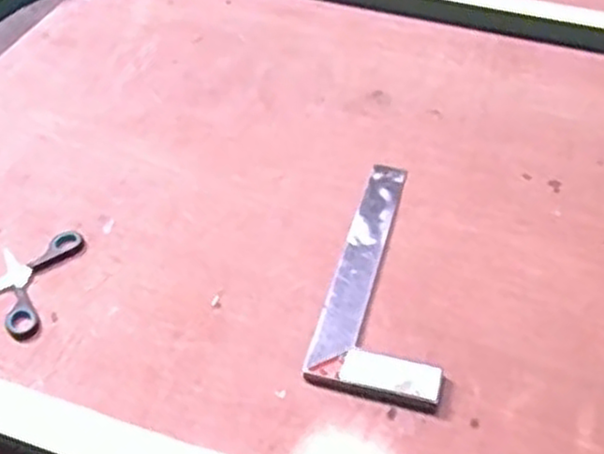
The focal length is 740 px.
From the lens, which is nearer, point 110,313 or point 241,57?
point 110,313

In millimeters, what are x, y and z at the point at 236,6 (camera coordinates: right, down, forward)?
(-102, -342, 1147)

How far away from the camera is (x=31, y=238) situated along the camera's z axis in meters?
0.812

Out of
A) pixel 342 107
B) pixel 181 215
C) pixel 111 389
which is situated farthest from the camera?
pixel 342 107

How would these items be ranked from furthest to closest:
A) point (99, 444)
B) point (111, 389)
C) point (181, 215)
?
1. point (181, 215)
2. point (111, 389)
3. point (99, 444)

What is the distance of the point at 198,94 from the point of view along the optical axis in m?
1.005

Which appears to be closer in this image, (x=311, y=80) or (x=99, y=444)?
(x=99, y=444)

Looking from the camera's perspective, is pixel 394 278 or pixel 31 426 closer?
pixel 31 426

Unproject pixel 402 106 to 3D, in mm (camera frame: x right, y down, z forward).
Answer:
(131, -157, 958)

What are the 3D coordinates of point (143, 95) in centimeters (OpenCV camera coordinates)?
(-21.3, -17.7, 100.0)

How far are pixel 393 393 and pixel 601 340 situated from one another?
0.703ft

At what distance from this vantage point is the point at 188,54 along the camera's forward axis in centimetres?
105.9

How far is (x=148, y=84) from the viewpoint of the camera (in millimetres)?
1015

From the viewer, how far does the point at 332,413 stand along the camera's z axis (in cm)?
65.0

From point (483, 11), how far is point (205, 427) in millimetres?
770

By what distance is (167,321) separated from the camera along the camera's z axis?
2.391 feet

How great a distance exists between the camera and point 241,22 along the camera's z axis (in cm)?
111.5

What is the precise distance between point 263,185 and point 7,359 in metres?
0.336

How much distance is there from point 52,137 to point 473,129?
1.727ft

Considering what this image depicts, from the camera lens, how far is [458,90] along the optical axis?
97.2 cm

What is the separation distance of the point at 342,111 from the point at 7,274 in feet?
1.475

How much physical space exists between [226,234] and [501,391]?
0.335 metres

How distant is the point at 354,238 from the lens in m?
0.790
